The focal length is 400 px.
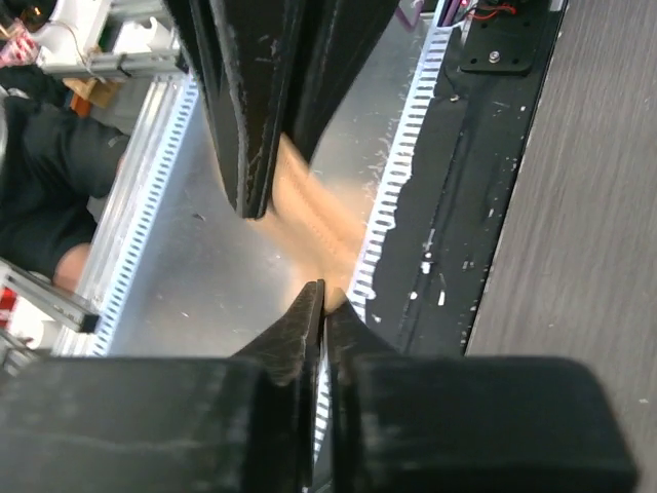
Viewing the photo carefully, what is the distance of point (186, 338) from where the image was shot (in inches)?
20.22

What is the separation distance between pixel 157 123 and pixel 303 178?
24.16 inches

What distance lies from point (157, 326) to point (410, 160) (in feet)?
1.29

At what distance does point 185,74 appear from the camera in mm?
630

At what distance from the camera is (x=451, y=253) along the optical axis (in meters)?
0.38

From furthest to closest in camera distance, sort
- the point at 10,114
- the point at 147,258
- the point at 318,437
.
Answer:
the point at 10,114 > the point at 147,258 > the point at 318,437

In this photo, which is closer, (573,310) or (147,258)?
(573,310)

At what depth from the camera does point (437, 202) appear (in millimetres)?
398

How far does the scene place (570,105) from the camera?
36.3cm

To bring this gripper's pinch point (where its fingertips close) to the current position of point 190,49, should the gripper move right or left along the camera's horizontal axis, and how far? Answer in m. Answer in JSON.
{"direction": "left", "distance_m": 0.040}

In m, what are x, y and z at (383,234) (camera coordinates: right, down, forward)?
(0.055, -0.012, 0.418)

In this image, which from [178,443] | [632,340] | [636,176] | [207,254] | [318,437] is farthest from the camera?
[207,254]

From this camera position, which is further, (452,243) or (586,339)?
(452,243)

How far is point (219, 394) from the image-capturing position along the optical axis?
38 millimetres

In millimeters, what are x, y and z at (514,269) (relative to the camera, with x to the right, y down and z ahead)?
(164, 21, 355)

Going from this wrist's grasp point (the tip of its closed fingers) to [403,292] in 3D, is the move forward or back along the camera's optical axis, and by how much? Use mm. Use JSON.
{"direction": "forward", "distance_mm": 245}

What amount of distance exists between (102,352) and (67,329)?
0.333 feet

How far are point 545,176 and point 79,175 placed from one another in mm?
821

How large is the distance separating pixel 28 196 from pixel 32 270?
15.1cm

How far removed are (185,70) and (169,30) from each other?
11.1 centimetres

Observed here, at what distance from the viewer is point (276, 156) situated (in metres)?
0.12

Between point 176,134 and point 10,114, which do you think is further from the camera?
point 10,114

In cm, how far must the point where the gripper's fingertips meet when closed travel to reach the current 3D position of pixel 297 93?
7.2

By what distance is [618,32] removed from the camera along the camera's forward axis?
0.36 m

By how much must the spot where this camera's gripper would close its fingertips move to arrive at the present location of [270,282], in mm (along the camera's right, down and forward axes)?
(-67, 25, 322)

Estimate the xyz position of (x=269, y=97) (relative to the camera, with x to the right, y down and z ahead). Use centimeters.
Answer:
(-1.6, -3.9, 10.4)

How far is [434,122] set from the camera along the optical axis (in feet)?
1.37
